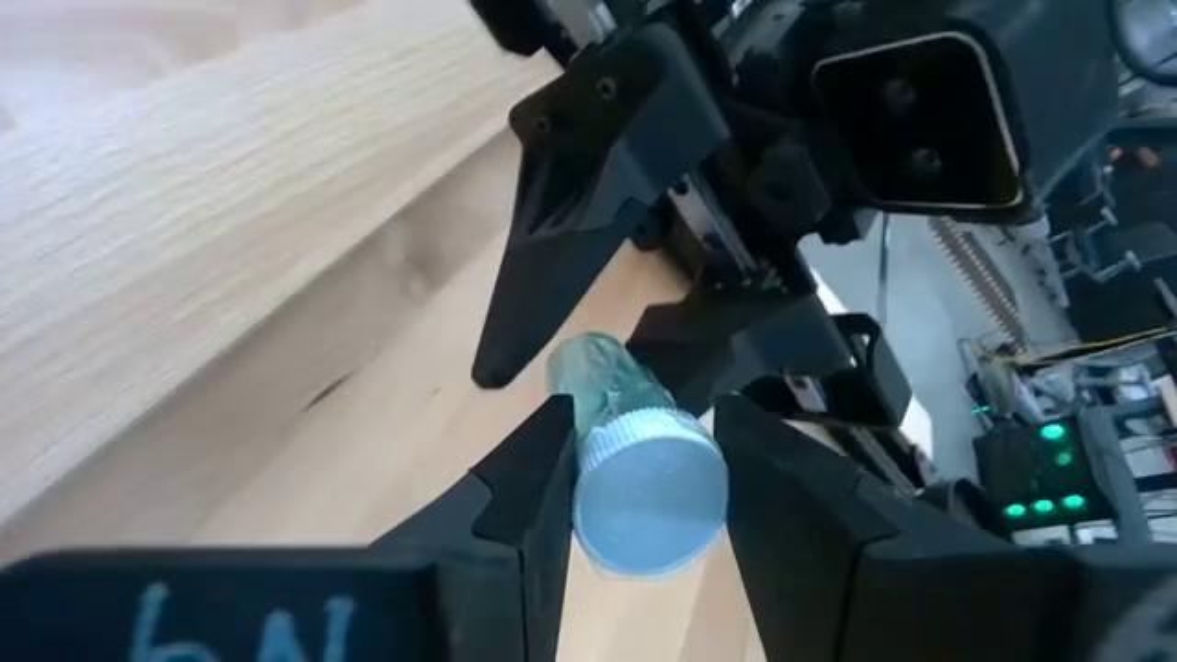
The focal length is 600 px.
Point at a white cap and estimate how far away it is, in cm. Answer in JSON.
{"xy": [651, 484], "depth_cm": 9.2}
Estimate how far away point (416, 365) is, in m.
0.302
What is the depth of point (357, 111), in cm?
28.3
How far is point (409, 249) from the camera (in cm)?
32.6
